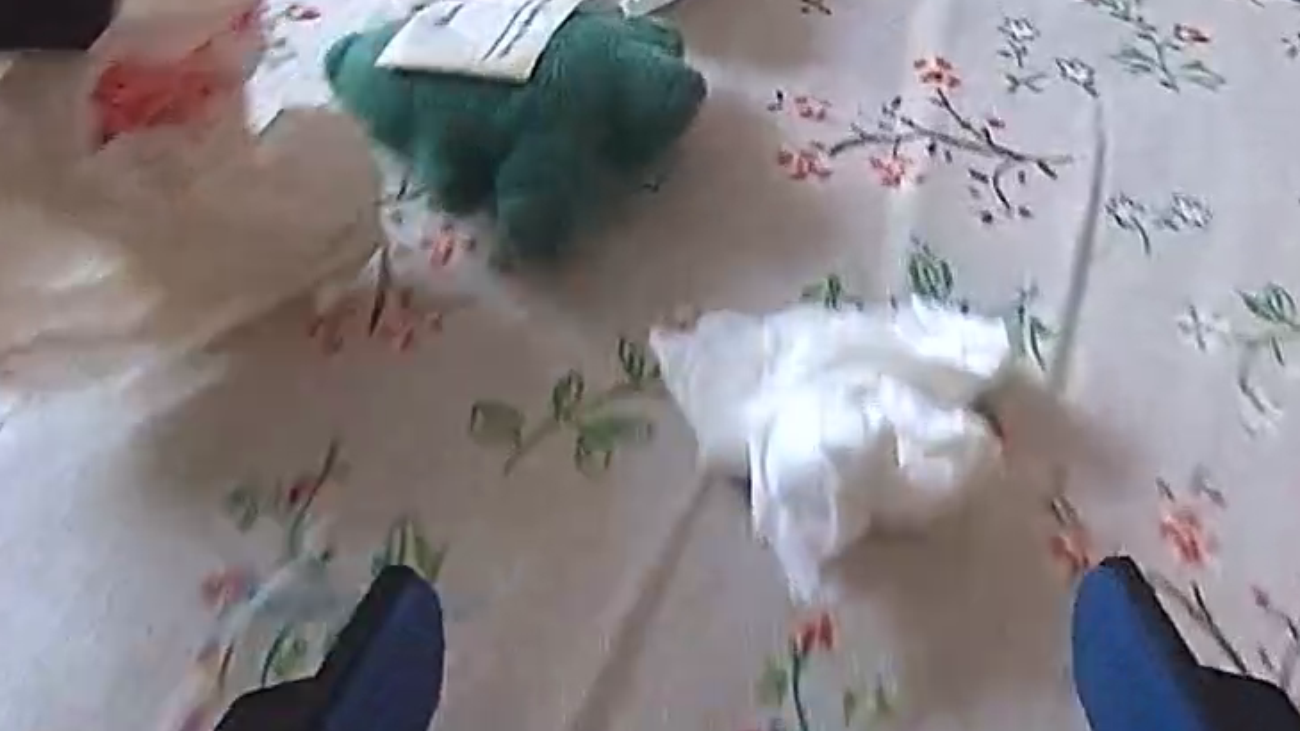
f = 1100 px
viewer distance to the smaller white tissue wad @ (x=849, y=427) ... 14.5 cm.
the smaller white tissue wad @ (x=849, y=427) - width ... 4.6 cm.
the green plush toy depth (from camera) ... 17.5 cm.
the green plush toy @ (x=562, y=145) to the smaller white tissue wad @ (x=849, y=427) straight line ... 6.8 cm.
